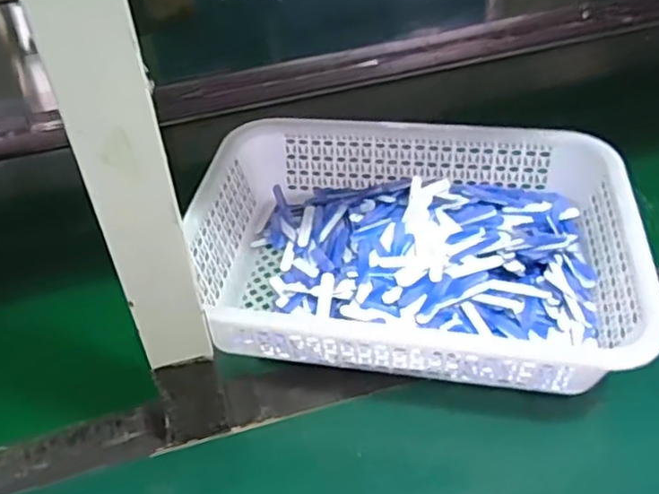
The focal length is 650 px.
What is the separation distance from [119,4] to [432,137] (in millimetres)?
409

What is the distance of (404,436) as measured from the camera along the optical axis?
1.552 feet

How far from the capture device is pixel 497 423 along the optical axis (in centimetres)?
49.0

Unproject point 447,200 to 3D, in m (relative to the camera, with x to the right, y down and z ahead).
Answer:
(0.110, -0.045, 0.618)

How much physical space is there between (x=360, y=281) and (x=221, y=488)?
0.199m

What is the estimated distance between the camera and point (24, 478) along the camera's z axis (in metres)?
0.460

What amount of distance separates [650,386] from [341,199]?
30.9 centimetres

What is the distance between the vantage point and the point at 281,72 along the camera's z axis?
83.8 centimetres

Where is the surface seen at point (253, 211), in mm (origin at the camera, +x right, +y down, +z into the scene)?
(-78, -37, 650)

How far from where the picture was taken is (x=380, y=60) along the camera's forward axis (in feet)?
2.874

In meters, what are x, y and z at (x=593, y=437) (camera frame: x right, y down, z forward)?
(0.193, 0.139, 0.488)

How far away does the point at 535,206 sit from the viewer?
0.612 metres

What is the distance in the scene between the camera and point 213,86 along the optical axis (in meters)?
0.815

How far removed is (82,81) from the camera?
0.905ft

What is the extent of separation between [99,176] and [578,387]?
362 mm

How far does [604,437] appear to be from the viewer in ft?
1.600

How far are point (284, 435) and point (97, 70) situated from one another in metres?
0.305

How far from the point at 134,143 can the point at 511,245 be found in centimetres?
37.6
